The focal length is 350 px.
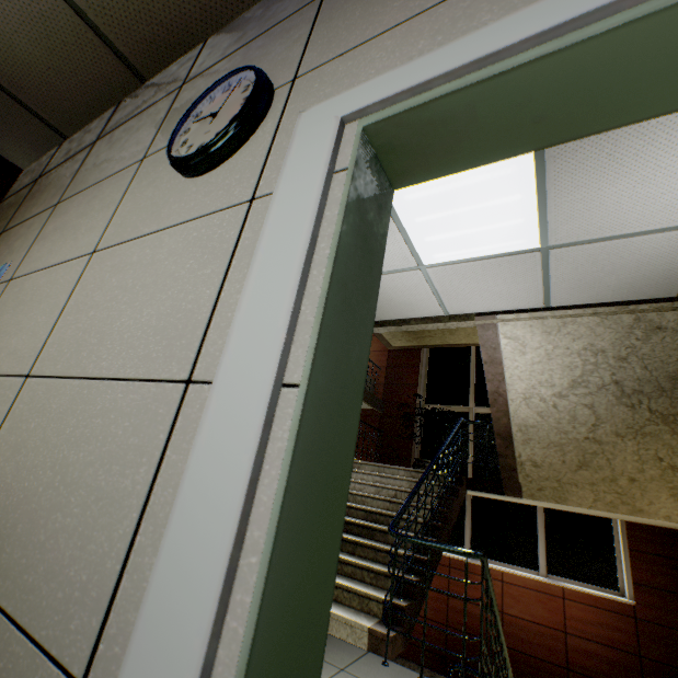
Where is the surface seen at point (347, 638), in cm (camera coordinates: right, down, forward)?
(8, 275, 322)

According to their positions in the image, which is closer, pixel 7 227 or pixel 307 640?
pixel 307 640

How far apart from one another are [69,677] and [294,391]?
0.58m

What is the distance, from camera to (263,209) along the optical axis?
2.82ft

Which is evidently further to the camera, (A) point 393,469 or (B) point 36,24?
(A) point 393,469

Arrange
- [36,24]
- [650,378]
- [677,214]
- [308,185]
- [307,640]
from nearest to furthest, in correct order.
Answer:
1. [307,640]
2. [308,185]
3. [36,24]
4. [677,214]
5. [650,378]

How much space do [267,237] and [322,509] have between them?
552 mm

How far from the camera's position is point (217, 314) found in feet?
2.54

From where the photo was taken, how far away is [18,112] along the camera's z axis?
247cm

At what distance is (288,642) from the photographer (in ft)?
1.66

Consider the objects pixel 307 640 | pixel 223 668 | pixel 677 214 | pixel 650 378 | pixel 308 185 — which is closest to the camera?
pixel 223 668

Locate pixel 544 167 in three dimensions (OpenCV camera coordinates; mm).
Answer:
(1272, -1062, 2151)

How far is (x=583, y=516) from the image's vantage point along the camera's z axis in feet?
21.9

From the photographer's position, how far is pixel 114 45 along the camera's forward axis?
6.39 ft

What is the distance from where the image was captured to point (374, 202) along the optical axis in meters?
0.84

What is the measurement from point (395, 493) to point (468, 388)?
4159 millimetres

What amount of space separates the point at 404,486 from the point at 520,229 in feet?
14.9

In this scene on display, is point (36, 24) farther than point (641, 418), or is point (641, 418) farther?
point (641, 418)

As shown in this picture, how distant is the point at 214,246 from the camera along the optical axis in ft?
2.96

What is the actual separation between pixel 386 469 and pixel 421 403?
10.2ft

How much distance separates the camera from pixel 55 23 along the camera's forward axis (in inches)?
74.2

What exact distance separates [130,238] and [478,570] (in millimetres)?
8401

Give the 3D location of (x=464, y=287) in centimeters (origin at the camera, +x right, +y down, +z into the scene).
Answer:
(125, -51, 347)
